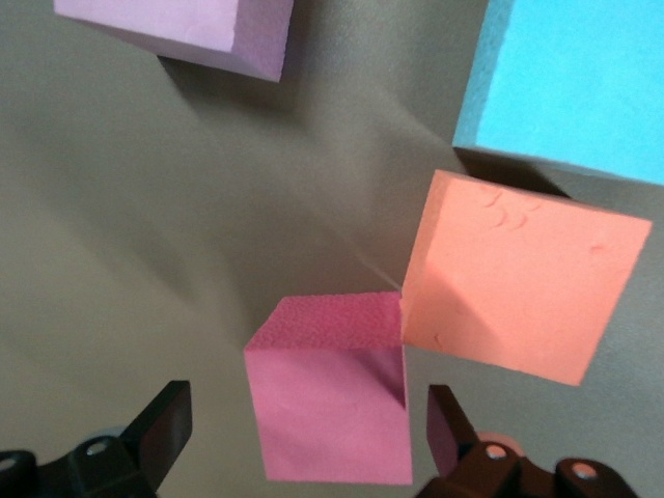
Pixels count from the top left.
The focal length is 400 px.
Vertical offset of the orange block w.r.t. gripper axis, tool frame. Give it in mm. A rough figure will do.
up 56 millimetres
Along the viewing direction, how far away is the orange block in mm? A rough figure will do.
129 millimetres
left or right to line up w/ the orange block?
right
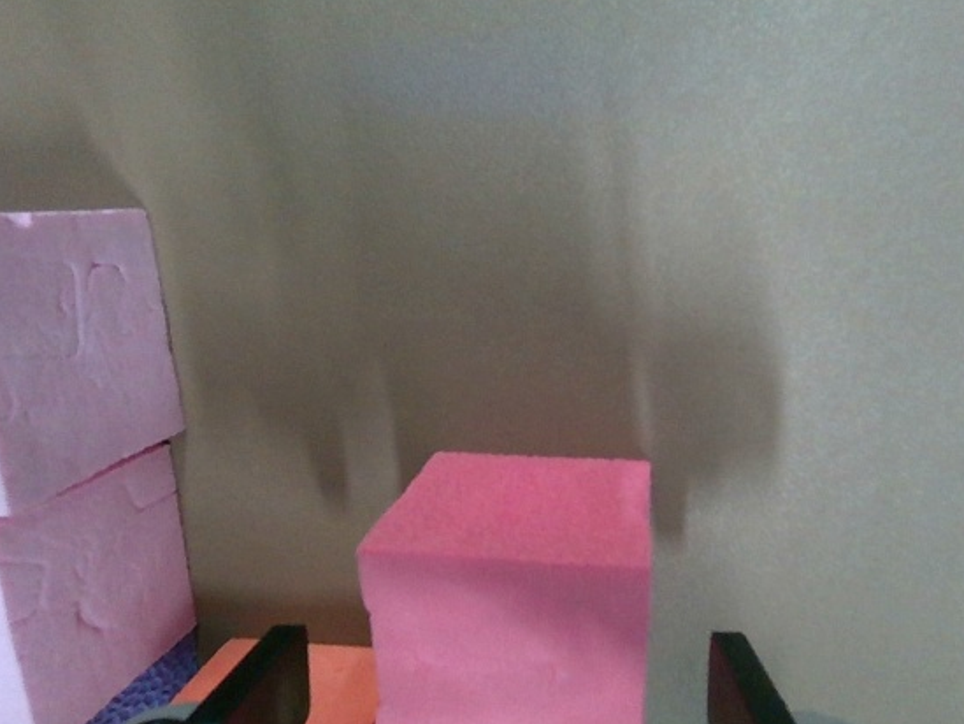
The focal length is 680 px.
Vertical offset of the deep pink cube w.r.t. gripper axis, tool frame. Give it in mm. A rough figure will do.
up 20 millimetres
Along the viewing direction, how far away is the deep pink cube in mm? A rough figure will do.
135 millimetres
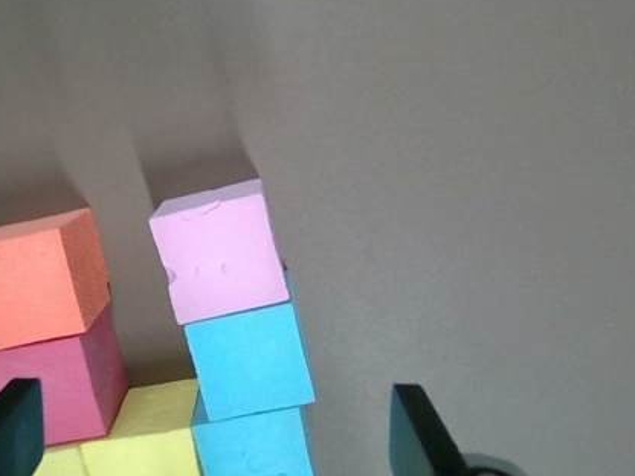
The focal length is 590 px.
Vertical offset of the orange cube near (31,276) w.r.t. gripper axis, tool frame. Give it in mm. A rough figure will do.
up 3 millimetres
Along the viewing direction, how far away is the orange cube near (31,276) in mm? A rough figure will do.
314 millimetres
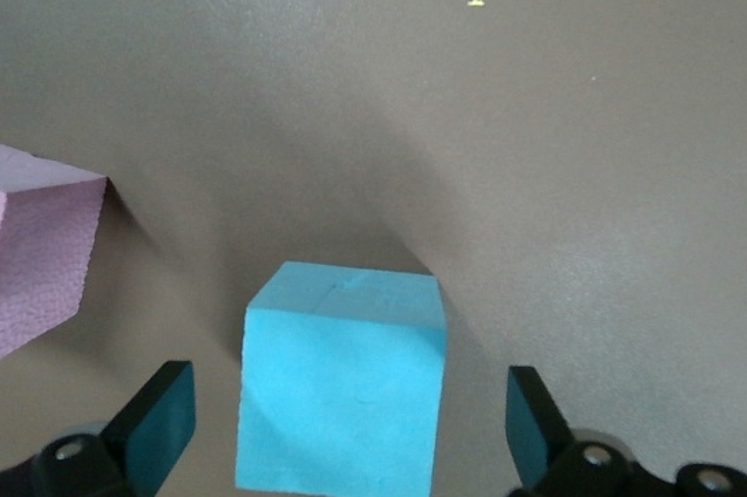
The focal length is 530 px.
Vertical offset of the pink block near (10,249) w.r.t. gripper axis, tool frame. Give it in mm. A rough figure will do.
up 44 millimetres
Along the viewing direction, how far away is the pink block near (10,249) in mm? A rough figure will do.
166 millimetres
